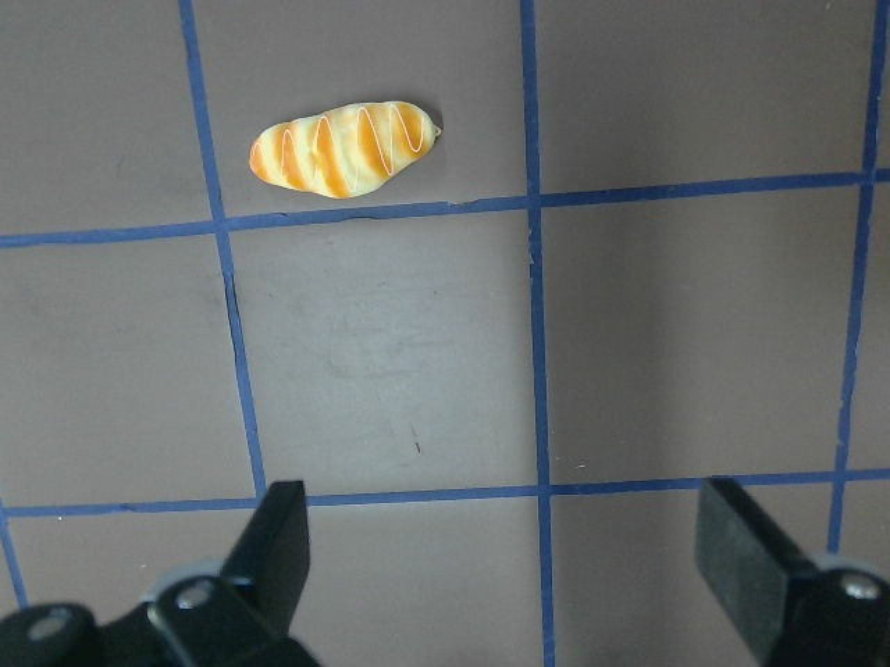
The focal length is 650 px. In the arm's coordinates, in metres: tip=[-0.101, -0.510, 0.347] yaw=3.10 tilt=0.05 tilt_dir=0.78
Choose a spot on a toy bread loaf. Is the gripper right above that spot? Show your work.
Toy bread loaf: at (338, 153)
Going straight down, the gripper lands at: (495, 273)
Error right in the picture ≈ -0.106 m
Error up in the picture ≈ 0.090 m
Picture right, in the arm's axes = (cos(yaw), sin(yaw)) = (cos(3.10), sin(3.10)) = (-0.999, 0.042)
Picture up, in the arm's axes = (-sin(yaw), cos(yaw)) = (-0.042, -0.999)
Move = error right × picture right + error up × picture up = -0.106 × (-0.999, 0.042) + 0.090 × (-0.042, -0.999) = (0.102, -0.094) m
Target = tip + move = (-0.101, -0.510) + (0.102, -0.094) = (0.001, -0.604) m
Length of the move = √(0.102² + (-0.094)²) = 0.139 m
Lined up (within 0.02 m)? 0.139 ≥ 0.02, so no
